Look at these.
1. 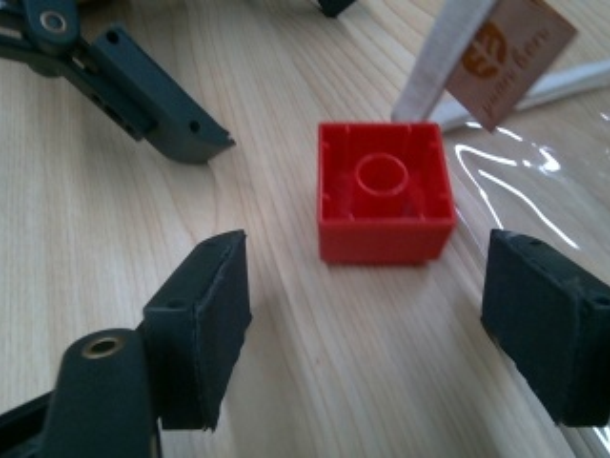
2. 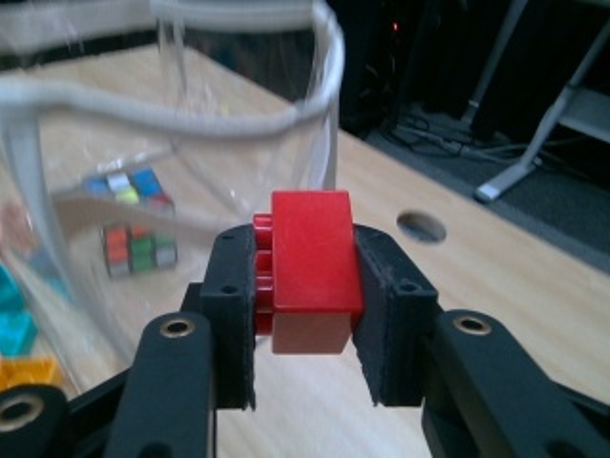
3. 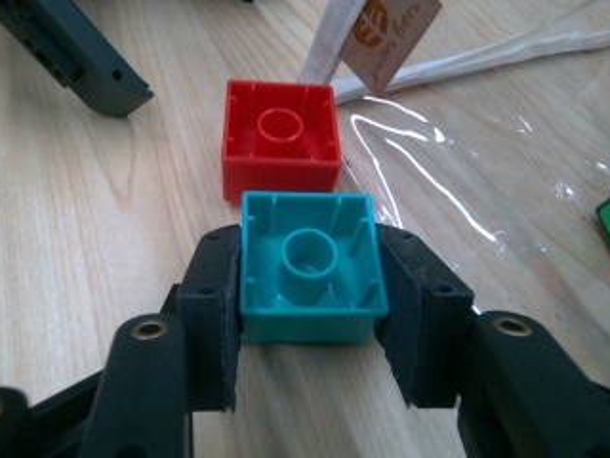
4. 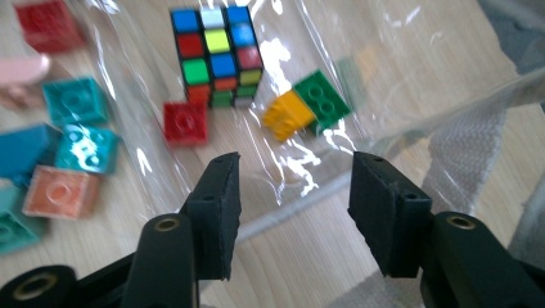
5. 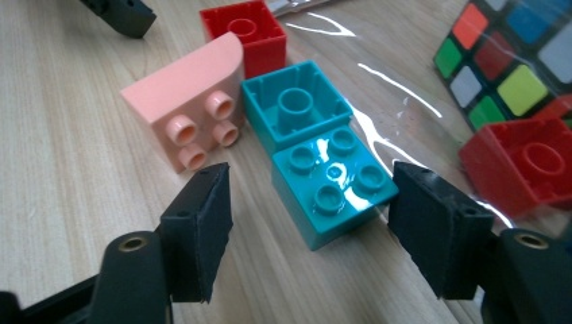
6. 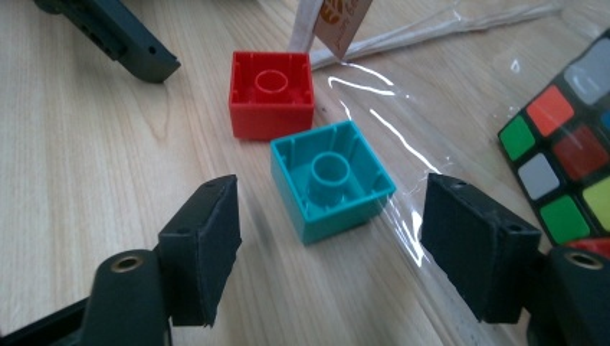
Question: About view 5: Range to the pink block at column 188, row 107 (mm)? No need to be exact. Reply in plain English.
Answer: Its depth is about 95 mm.

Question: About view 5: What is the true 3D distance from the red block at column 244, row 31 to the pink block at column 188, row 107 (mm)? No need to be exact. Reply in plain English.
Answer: Somewhere around 61 mm.

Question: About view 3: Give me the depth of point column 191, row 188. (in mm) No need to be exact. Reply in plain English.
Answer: Somewhere near 128 mm.

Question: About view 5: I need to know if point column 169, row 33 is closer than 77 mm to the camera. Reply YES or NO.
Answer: NO

